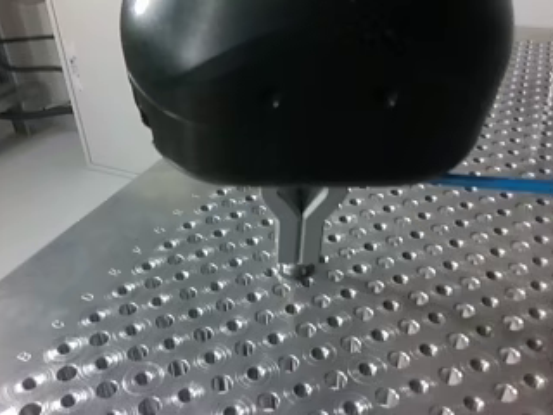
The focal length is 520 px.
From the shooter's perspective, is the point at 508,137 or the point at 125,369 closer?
the point at 125,369

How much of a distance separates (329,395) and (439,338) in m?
0.06

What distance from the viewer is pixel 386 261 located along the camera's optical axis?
0.889ft

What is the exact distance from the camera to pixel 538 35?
0.59 meters

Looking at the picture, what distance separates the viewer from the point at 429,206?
1.020 feet

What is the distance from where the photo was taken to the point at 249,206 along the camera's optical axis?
0.31m

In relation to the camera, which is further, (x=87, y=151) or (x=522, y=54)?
(x=87, y=151)

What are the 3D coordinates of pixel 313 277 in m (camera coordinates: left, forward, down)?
(-0.018, 0.259, 0.035)

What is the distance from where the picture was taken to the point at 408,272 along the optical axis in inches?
10.30

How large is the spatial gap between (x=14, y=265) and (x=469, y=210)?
51.07 inches

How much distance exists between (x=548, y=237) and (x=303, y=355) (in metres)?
0.16

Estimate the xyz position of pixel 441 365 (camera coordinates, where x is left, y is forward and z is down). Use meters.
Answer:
(-0.066, 0.213, 0.064)

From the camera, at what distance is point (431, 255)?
0.896 ft

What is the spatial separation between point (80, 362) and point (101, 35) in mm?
1415

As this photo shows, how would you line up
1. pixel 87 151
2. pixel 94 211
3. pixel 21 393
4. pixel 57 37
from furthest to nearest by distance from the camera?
pixel 87 151 → pixel 57 37 → pixel 94 211 → pixel 21 393

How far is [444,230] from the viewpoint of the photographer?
0.29 meters

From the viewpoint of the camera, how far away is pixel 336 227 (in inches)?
11.61

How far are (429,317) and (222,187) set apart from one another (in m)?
0.15

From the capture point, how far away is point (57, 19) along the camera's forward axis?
147.6cm

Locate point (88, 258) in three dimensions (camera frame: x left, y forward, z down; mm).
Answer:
(98, 271, 27)

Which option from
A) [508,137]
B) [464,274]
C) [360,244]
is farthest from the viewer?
[508,137]

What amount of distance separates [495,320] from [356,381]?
72 millimetres
